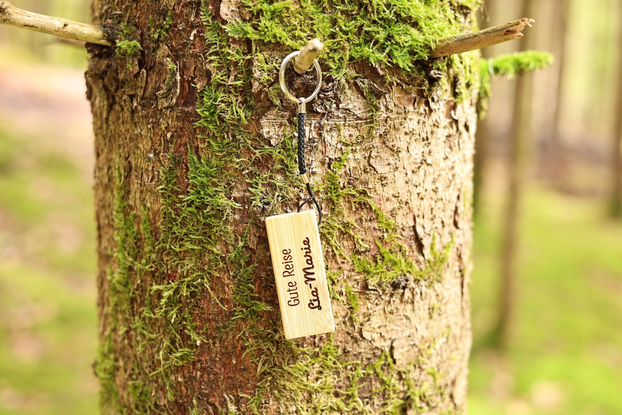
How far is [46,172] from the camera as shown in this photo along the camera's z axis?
22.8ft

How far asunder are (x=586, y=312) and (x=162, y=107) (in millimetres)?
6465

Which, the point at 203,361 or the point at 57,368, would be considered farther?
the point at 57,368

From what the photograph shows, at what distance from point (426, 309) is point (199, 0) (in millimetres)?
930

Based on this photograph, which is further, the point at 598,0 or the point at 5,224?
the point at 598,0

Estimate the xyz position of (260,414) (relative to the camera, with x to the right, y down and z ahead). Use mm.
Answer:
(-120, 488, 1018)

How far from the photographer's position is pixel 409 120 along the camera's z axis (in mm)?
1030

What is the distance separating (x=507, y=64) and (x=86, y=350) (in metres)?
4.36

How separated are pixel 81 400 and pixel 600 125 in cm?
2502

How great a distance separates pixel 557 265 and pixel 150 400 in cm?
718

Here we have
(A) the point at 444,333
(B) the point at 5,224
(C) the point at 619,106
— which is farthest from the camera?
(C) the point at 619,106

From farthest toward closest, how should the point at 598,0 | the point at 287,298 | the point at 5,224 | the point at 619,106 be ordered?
the point at 598,0 → the point at 619,106 → the point at 5,224 → the point at 287,298

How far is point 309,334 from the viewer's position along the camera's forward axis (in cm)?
96

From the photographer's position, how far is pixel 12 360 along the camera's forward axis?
3.81m

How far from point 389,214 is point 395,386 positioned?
1.48 ft

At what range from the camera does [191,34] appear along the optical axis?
37.0 inches

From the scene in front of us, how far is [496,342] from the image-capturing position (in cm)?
509

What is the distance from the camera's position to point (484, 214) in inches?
301

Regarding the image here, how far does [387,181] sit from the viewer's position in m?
1.03

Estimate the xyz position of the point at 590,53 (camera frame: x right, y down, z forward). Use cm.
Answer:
(1442, -796, 2220)

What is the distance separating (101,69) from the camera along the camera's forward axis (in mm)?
1061

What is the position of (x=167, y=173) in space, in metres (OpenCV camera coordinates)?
(-0.33, -0.08, 1.00)

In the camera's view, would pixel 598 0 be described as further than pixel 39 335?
Yes
